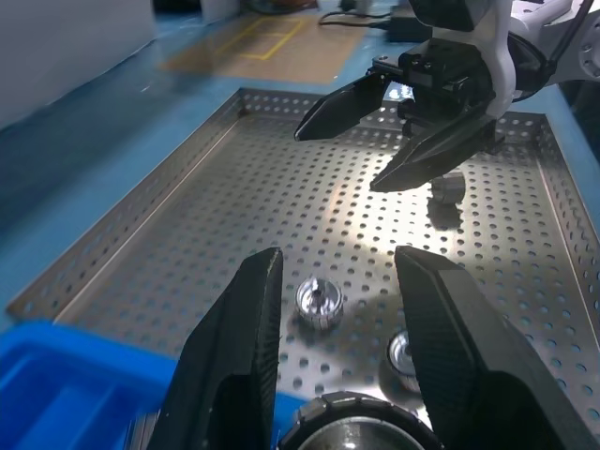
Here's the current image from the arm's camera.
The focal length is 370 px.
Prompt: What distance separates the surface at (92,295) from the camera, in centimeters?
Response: 31.0 centimeters.

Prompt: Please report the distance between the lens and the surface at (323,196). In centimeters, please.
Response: 39.4 centimeters.

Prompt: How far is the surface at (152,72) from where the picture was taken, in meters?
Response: 0.713 meters.

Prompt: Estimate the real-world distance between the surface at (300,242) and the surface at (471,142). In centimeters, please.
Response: 18.3 centimeters.

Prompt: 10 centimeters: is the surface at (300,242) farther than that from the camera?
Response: Yes.

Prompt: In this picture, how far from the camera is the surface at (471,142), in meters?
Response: 0.197 meters.

